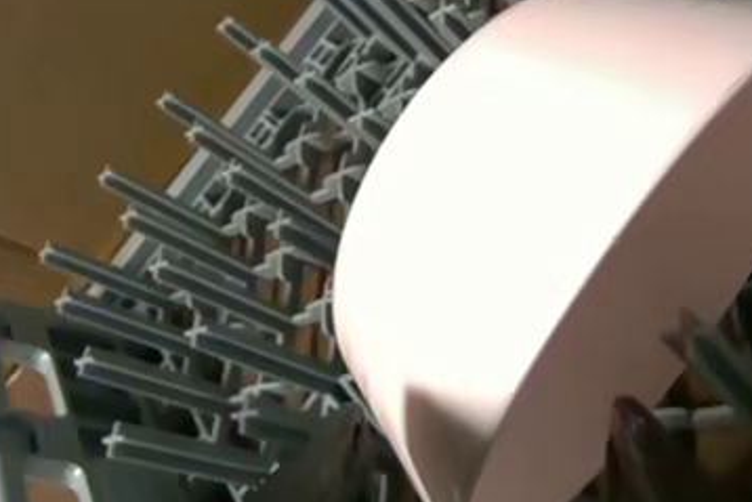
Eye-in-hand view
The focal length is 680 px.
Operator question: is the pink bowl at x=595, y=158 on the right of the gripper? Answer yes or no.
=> yes
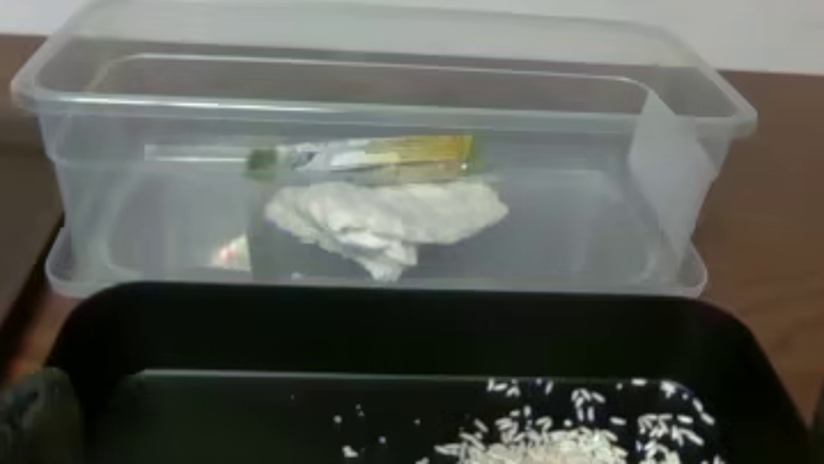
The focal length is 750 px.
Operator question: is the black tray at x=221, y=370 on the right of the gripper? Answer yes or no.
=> no
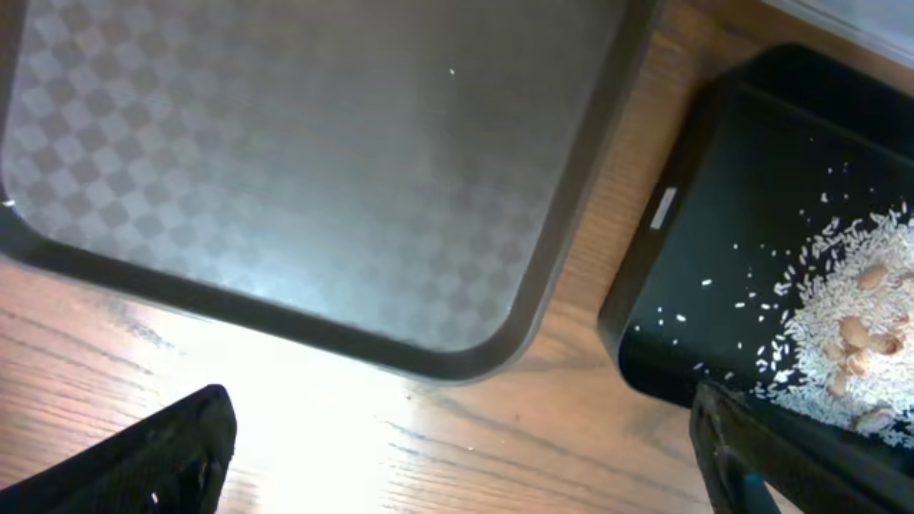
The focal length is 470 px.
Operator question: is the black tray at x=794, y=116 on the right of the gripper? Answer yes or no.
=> yes
